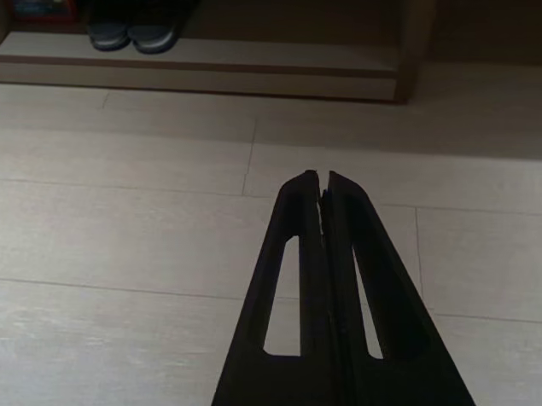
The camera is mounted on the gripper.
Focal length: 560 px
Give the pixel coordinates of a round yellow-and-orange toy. No round yellow-and-orange toy in this image.
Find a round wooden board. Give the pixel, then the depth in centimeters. Round wooden board not visible.
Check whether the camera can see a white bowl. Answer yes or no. No.
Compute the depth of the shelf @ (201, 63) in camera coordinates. 105.5 cm.
